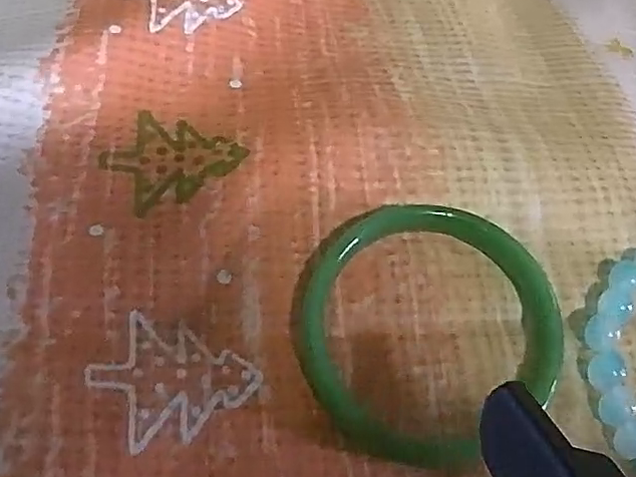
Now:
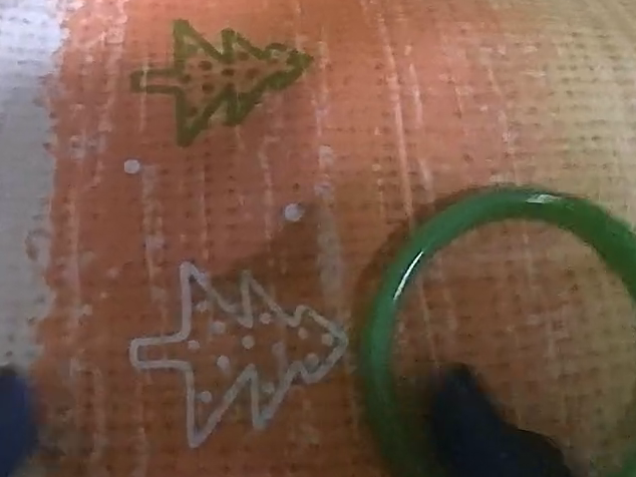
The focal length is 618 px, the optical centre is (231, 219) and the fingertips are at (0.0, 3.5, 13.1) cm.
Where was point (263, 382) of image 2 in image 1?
[191, 406]
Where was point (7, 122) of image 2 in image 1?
out of view
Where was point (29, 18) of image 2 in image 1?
[19, 98]
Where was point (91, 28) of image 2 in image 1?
[70, 111]
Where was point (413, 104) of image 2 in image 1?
[328, 195]
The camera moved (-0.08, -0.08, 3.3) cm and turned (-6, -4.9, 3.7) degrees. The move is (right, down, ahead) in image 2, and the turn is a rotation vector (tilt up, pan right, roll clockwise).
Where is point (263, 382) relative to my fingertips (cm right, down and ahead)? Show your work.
Match in image 1: (191, 406)
Lens distortion: too large to triangulate
Depth ≈ 11.3 cm
Right of the camera = (x - centre x) × depth / focal length = (263 - 231) × 11.3 / 618 = 0.6 cm
Down from the camera = (y - centre y) × depth / focal length = (382 - 219) × 11.3 / 618 = 3.0 cm
From the fingertips = (right, down, depth) - fingertips = (0.6, 3.0, 11.3) - (0.0, 3.5, 13.1) = (0.6, -0.5, -1.8) cm
If I closed now, would that point be between the fingertips? yes
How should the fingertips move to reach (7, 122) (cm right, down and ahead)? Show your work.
Match in image 1: out of view, so can't triangulate
Depth ≈ 13.9 cm
Right of the camera ≈ -5.3 cm
Down from the camera ≈ -2.3 cm
From the fingertips = (right, down, depth) - fingertips = (-5.3, -2.3, 13.9) - (0.0, 3.5, 13.1) = (-5.3, -5.8, 0.8) cm
If I closed now, would that point be between the fingertips? no
